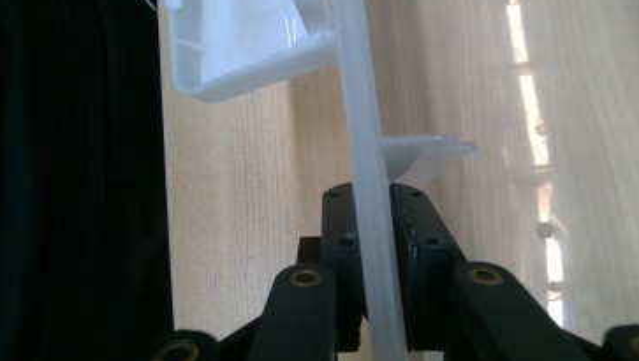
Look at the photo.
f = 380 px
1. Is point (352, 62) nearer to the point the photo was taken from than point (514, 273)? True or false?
True.
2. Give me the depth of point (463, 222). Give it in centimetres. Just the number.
15.5
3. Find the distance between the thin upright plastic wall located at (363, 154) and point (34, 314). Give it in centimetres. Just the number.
17.5
